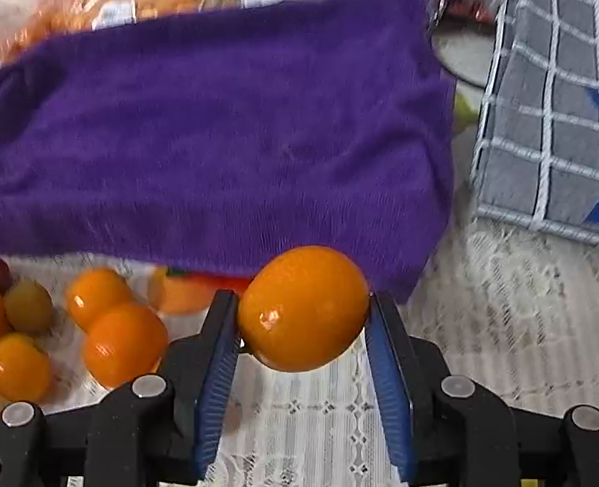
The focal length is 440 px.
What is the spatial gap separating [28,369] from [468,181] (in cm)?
24.8

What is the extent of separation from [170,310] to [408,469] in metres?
0.162

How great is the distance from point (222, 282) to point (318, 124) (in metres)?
0.118

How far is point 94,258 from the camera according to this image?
0.759 ft

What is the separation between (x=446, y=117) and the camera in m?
0.208

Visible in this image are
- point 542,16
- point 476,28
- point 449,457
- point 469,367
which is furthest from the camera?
point 476,28

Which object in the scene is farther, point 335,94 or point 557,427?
point 335,94

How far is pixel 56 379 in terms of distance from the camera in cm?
19.2

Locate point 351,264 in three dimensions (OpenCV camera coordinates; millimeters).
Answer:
(14, 6, 116)

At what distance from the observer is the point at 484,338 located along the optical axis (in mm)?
182

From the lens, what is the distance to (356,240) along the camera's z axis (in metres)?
0.184

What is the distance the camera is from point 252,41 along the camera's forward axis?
330mm

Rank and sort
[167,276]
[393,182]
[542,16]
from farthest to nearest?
[542,16] > [167,276] > [393,182]

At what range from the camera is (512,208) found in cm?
19.8

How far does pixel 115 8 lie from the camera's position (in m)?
0.375

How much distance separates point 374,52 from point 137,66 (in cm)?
20.4

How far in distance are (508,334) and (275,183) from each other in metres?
0.145

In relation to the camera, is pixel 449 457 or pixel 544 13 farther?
pixel 544 13

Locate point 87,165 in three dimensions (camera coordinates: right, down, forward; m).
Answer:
(-0.145, -0.050, 0.272)

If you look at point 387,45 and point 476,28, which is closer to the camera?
point 387,45

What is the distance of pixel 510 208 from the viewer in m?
0.198

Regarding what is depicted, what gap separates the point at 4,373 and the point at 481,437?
19.8 cm

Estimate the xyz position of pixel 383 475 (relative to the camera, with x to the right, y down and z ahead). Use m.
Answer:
(0.032, 0.093, 0.155)
